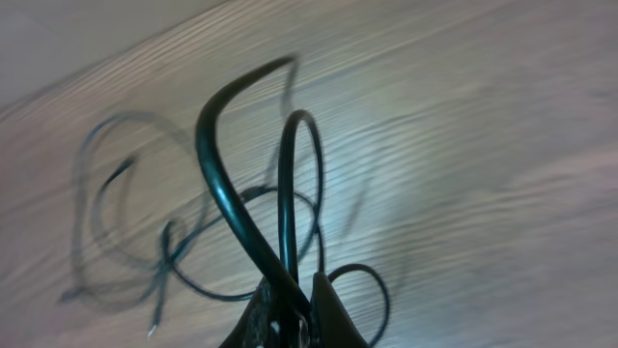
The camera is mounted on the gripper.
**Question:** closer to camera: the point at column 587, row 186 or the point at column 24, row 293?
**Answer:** The nearer one is the point at column 587, row 186.

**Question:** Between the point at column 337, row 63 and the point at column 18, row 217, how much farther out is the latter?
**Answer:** by 66 mm

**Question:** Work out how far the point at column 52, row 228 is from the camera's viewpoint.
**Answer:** Looks like 472 mm.

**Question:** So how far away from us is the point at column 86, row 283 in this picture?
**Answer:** The depth is 451 mm.

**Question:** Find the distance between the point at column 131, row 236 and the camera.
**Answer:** Somewhere near 446 mm.

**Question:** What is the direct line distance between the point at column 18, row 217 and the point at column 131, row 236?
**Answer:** Straight line: 205 mm.

